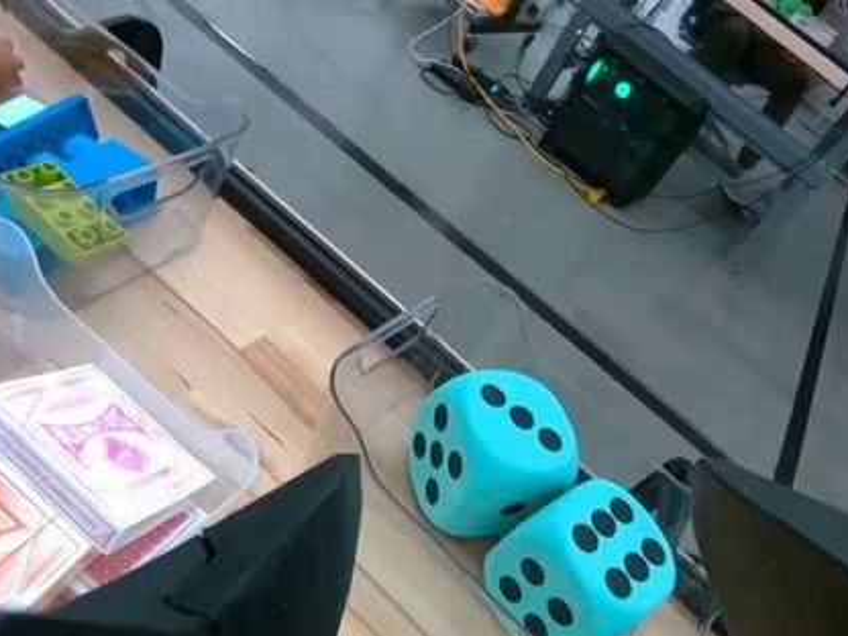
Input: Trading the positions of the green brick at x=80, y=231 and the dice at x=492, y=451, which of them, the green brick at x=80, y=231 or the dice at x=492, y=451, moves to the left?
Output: The dice
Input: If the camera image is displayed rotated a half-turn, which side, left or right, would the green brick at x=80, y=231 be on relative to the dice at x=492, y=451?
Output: Right
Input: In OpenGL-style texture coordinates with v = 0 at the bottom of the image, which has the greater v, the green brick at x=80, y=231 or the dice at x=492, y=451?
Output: The green brick
